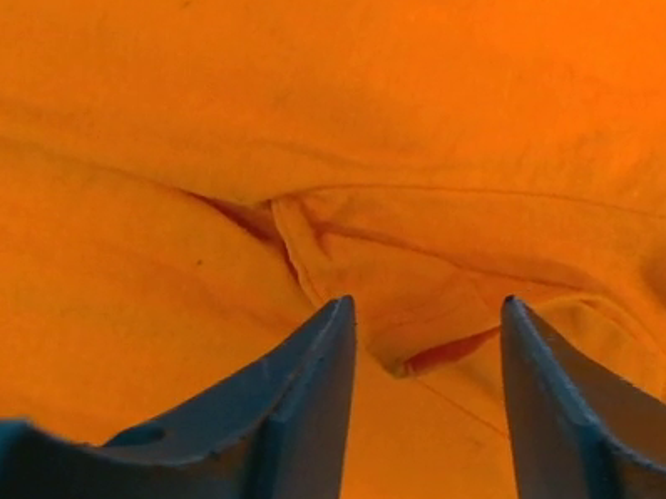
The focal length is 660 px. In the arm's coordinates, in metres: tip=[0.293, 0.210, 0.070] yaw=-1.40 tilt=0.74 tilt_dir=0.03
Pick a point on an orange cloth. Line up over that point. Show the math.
Orange cloth: at (439, 109)
Spot straight below the gripper: (406, 273)
Offset right in the image ≈ 0.009 m
Offset up in the image ≈ 0.048 m
Image right, in the arm's axes = (cos(yaw), sin(yaw)) = (cos(-1.40), sin(-1.40)) = (0.170, -0.985)
Image up, in the arm's axes = (-sin(yaw), cos(yaw)) = (0.985, 0.170)
Move = offset right × image right + offset up × image up = 0.009 × (0.170, -0.985) + 0.048 × (0.985, 0.170) = (0.049, -0.001) m
New position = tip + move = (0.293, 0.210) + (0.049, -0.001) = (0.342, 0.209) m
Length of the move = √(0.049² + (-0.001)²) = 0.049 m
Lined up before moving (within 0.02 m)? 0.049 ≥ 0.02, so no
